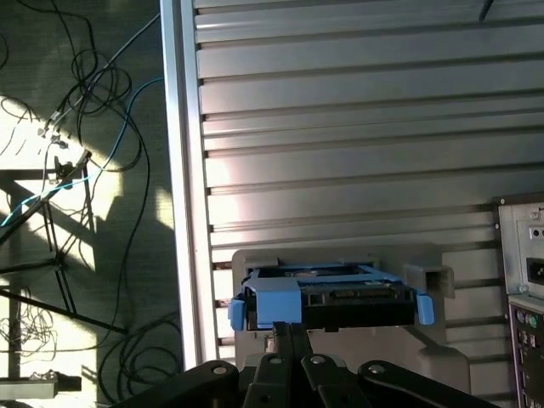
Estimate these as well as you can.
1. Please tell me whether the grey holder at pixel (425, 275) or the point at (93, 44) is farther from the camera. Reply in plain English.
The point at (93, 44), by depth.
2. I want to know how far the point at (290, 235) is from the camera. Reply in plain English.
It's roughly 35.7 centimetres from the lens.
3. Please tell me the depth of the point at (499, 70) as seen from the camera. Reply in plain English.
That's 36.1 centimetres.
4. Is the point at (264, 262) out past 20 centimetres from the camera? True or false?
True.
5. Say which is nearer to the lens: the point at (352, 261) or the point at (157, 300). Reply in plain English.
The point at (352, 261), it seems.
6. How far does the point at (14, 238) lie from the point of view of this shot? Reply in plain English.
It's 118.9 centimetres away.
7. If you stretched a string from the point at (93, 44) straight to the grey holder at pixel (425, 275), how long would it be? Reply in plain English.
It comes to 136.7 centimetres.
